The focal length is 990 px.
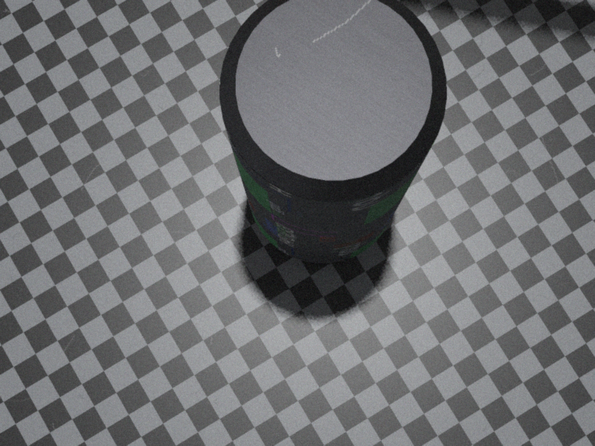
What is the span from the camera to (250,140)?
0.738 feet

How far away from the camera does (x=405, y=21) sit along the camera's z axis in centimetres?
22.8

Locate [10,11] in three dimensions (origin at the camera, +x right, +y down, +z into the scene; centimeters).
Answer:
(-10.7, -7.9, 37.0)

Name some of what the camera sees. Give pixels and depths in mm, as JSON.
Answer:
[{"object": "can", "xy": [330, 119], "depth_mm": 225}]

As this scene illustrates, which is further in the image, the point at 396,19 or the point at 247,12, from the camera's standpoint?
the point at 247,12

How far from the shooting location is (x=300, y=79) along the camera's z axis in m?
0.226

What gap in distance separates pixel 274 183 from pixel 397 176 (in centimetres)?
2.8

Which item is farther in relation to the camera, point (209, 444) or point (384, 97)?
point (209, 444)

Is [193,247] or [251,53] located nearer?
[251,53]

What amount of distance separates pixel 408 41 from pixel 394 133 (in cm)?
2.2

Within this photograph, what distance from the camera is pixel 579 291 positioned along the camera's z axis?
353 millimetres

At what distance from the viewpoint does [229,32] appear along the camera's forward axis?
36.8 cm

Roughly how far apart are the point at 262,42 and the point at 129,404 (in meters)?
0.167

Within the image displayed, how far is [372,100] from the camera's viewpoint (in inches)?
8.88

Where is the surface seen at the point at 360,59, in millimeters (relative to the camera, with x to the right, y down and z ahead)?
(14, -38, 227)

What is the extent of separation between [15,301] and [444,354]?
0.504 ft

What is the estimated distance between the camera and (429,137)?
227 mm

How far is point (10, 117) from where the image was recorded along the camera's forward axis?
36.3 cm
